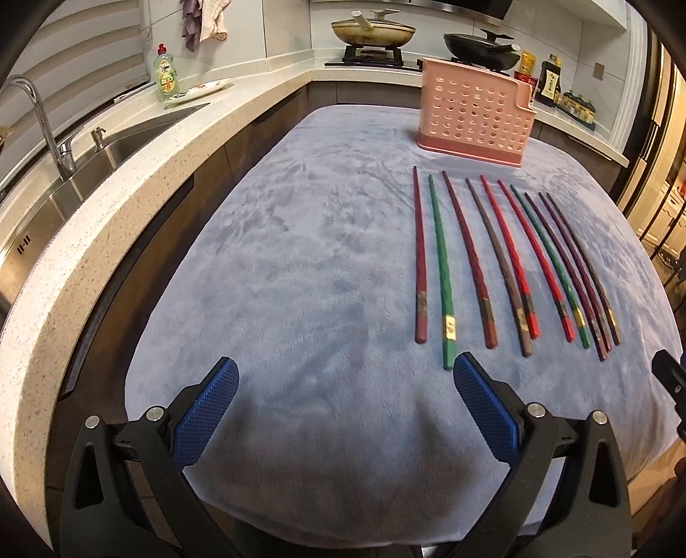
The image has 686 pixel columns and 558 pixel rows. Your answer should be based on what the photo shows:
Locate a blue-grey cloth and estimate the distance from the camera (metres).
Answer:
(300, 258), 0.218 metres

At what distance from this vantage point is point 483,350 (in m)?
0.162

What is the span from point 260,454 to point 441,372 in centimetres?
12.4

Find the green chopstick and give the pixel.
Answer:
(442, 266)

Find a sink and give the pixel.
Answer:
[86,172]

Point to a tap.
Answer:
(39, 116)

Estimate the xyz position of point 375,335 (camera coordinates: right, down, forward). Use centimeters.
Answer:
(2.1, 3.8, 17.4)

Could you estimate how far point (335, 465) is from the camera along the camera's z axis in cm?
12.2

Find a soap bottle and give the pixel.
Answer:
(165, 73)

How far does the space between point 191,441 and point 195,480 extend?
0.094 meters

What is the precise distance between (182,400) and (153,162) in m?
0.276

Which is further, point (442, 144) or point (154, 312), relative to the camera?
point (442, 144)

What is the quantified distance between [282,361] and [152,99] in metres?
1.045

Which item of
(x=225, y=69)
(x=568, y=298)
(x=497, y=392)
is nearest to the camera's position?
(x=497, y=392)

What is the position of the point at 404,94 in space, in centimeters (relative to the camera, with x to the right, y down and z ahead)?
(18.7, -56.1, 64.9)

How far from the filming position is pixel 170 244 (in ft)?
0.894

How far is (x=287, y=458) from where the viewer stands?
0.408ft

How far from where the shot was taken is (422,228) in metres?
0.239

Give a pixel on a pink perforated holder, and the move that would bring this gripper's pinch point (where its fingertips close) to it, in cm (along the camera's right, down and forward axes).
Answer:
(474, 116), offset (18.8, -26.7, 16.3)

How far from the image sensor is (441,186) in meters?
0.286

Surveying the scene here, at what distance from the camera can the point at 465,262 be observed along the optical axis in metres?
0.213

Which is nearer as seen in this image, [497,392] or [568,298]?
[497,392]

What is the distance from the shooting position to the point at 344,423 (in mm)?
138
